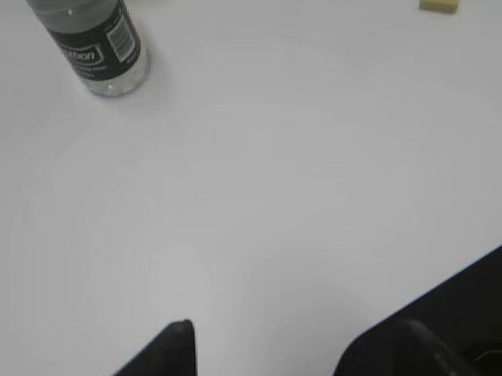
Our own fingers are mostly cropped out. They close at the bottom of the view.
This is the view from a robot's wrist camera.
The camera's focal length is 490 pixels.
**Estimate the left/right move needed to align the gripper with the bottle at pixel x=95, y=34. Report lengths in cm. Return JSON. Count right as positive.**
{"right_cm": -13.4}

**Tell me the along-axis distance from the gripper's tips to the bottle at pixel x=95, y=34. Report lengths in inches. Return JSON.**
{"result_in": 10.8}

